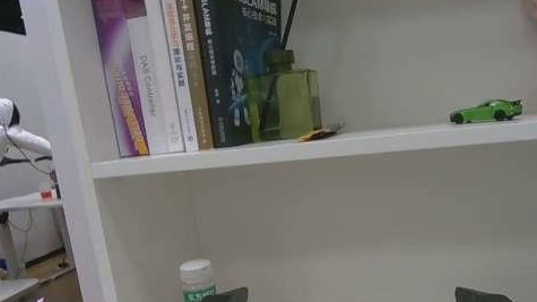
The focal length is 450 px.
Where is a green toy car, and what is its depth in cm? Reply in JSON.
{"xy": [486, 112], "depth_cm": 50.5}
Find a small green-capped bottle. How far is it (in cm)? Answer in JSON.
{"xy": [198, 281], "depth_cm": 55.4}
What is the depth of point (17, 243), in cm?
375.0
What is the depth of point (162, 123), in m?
0.560
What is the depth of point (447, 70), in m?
0.666
